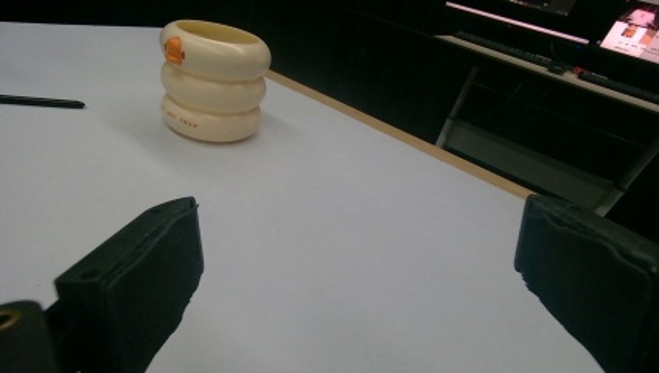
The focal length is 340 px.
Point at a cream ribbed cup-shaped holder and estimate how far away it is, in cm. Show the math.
Location: (216, 66)
Edge pixels: (162, 81), (264, 81)
Span in pixels = 264 - 162 = 102 px
Actual span ≈ 9.6 cm
Depth = focal length * actual span / span in pixels = 340 * 9.6 / 102 = 32.0 cm
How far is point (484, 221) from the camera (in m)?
0.355
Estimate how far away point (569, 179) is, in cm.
157.3
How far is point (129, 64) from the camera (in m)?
0.469
